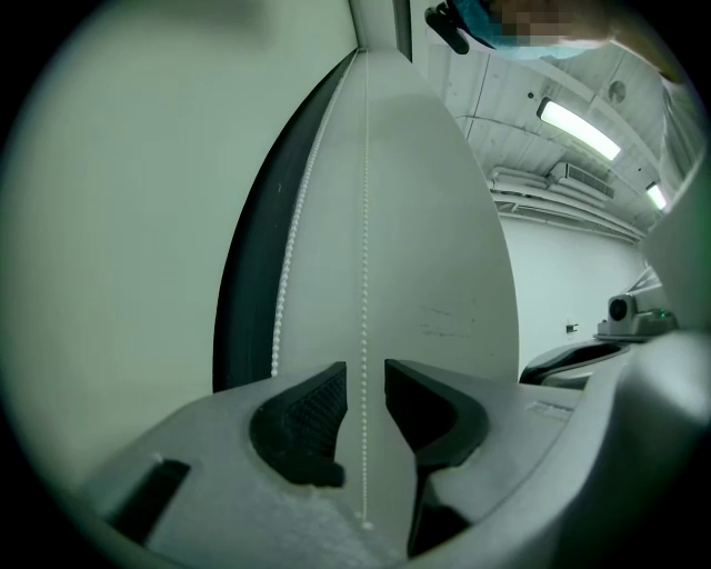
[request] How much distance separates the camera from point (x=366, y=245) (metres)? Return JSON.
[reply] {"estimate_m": 0.158}
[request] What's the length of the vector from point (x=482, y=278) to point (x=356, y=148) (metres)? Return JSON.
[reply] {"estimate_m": 0.223}
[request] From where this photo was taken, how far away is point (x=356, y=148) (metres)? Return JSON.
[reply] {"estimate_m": 0.194}
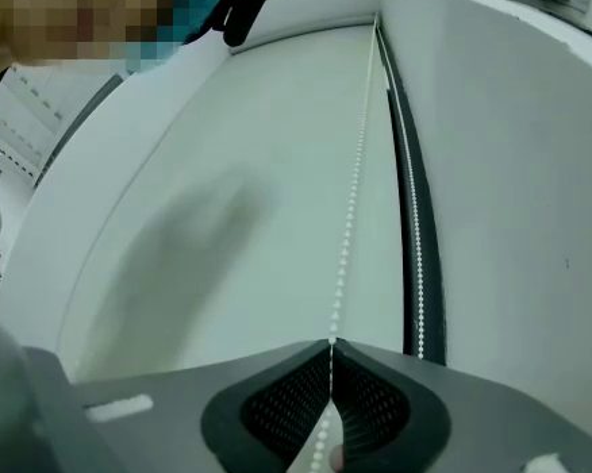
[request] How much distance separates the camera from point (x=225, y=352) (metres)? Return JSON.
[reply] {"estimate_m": 0.258}
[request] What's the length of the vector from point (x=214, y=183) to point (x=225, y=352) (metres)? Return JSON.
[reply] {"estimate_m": 0.311}
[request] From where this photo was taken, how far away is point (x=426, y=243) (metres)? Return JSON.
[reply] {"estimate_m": 0.219}
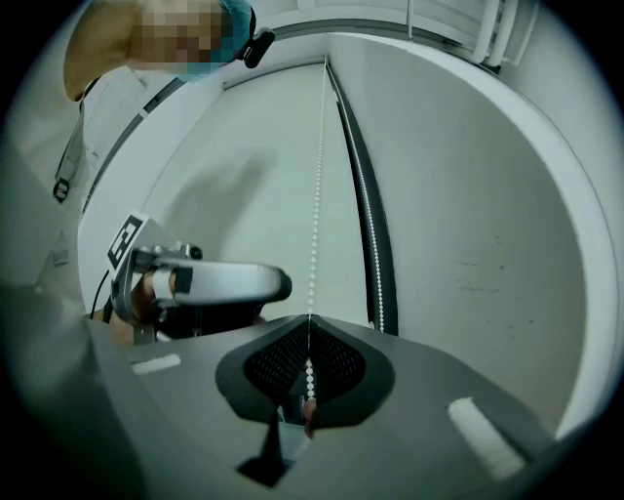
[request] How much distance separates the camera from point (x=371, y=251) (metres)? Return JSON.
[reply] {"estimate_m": 0.245}
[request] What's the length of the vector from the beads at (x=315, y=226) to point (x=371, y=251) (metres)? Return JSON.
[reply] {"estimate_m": 0.116}
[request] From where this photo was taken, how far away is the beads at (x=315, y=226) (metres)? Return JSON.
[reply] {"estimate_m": 0.286}
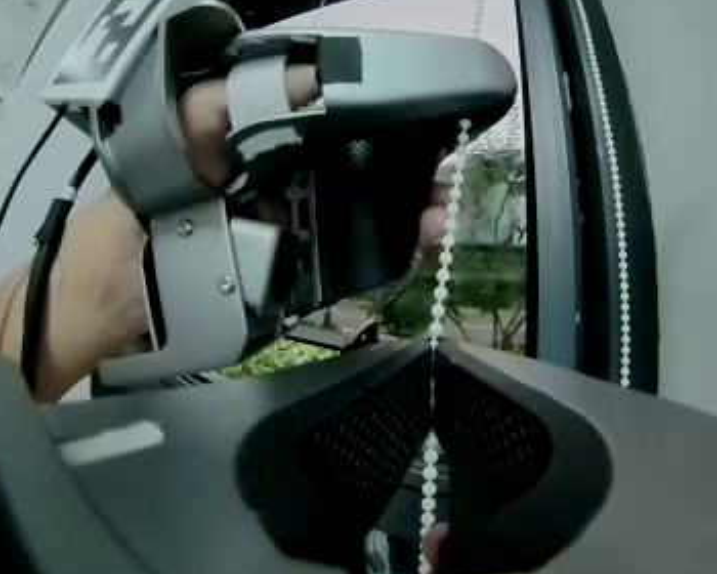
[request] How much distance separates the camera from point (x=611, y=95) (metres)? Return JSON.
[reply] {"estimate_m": 0.153}
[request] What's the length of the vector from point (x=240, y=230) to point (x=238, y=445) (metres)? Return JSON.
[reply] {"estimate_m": 0.084}
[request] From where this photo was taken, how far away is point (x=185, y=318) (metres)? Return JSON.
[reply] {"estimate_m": 0.122}
